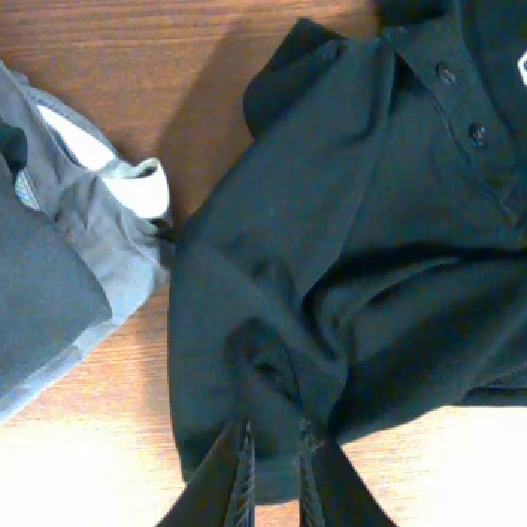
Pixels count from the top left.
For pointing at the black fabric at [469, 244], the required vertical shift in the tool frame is down.
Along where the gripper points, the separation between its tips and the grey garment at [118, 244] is 166mm.
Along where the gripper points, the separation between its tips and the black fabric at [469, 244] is 187mm.
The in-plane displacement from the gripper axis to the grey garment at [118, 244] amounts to 86mm to the left and 29mm down.
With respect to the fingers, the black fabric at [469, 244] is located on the right.
